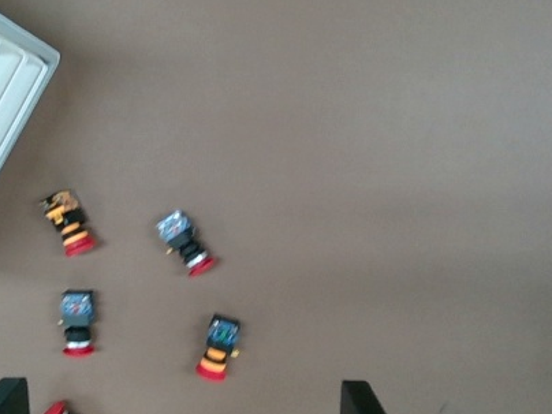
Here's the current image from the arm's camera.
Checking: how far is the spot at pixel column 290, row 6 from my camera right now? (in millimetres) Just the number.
636
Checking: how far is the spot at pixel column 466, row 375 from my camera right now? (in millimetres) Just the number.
707
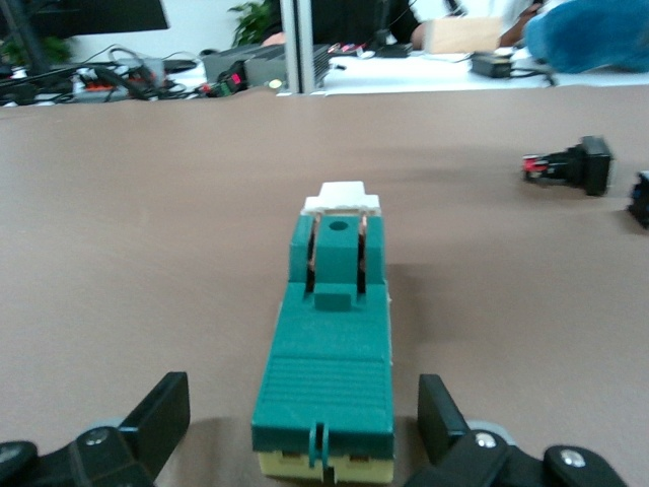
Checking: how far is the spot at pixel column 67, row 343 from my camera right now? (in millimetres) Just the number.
188
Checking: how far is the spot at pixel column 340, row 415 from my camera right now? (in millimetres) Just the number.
116
